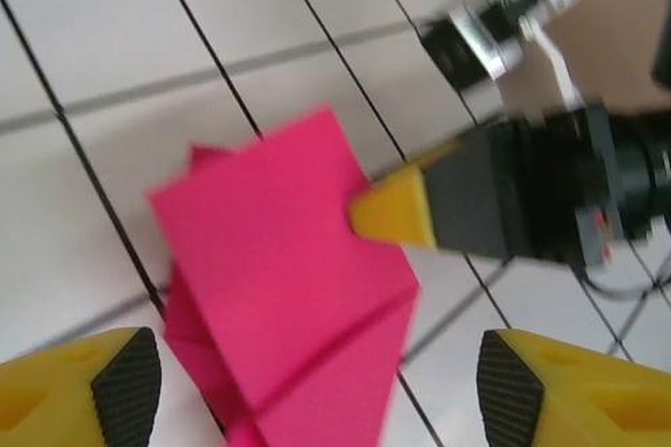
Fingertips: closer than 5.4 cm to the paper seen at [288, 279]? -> Nope
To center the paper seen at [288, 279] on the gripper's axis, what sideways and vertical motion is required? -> Left: 1.2 cm, down: 7.3 cm
